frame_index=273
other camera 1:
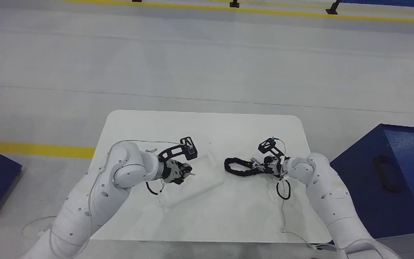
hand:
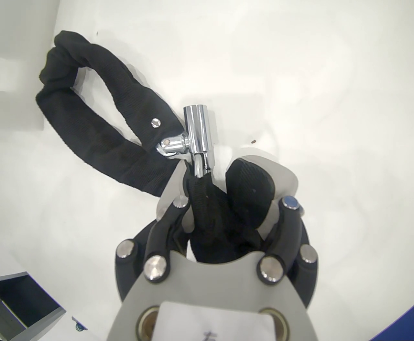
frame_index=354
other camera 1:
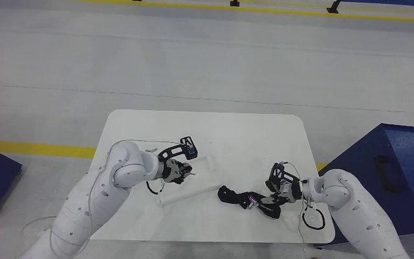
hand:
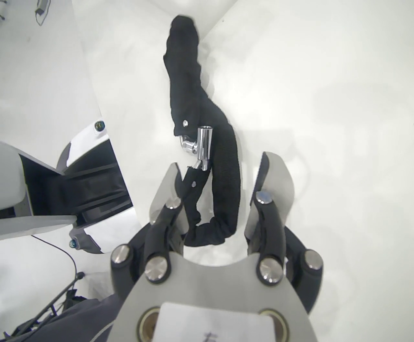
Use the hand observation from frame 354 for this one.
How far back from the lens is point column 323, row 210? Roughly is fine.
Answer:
6 inches.
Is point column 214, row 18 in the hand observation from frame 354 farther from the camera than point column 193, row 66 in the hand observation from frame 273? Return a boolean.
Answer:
True
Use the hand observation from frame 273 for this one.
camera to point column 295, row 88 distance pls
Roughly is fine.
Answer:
4 inches.
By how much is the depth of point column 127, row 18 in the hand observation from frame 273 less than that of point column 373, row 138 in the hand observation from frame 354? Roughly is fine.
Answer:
1 inch.
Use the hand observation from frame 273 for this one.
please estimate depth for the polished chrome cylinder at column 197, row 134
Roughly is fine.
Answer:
4 inches.
